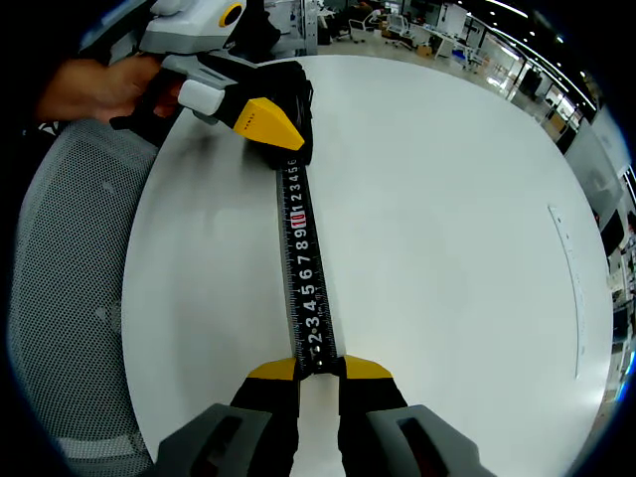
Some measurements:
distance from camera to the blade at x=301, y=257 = 130mm.
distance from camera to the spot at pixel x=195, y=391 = 115mm.
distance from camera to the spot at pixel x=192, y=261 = 149mm.
